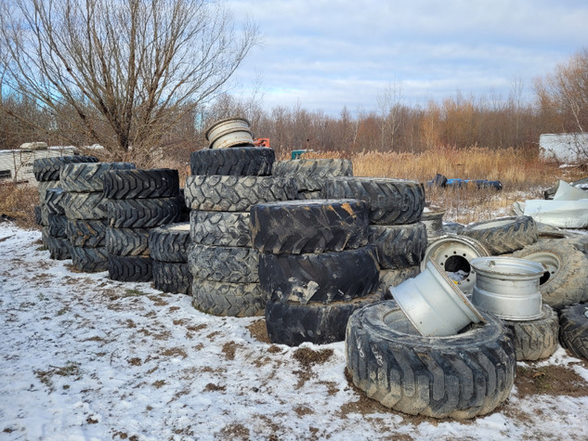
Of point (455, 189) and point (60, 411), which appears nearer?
point (60, 411)

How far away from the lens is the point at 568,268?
406 cm

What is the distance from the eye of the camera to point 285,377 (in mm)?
3005

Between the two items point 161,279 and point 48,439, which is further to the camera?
point 161,279

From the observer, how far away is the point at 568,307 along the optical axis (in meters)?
3.70

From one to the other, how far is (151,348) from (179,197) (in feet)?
9.10

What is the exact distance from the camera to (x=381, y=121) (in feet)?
101

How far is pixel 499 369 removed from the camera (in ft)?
8.13

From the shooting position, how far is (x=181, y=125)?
13.7m

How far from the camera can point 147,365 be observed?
3.27m

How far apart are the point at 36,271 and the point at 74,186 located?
143cm

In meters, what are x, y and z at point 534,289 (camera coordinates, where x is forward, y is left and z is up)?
(3.30, -1.88, -0.54)

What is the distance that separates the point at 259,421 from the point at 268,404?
19cm

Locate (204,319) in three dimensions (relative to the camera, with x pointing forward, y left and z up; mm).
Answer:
(4203, 885, -987)

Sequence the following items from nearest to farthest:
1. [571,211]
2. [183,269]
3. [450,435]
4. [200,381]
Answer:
[450,435] → [200,381] → [183,269] → [571,211]

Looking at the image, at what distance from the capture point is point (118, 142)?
11929 millimetres

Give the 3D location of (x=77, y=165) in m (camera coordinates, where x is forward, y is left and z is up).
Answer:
(6.12, 3.13, 0.79)

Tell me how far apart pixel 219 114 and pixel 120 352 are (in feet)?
51.6

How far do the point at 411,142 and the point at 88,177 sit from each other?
2720 cm

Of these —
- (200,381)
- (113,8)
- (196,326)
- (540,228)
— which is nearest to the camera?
(200,381)

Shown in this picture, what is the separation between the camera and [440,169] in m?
15.5

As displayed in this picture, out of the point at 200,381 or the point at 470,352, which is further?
the point at 200,381

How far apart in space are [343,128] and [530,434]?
3599cm
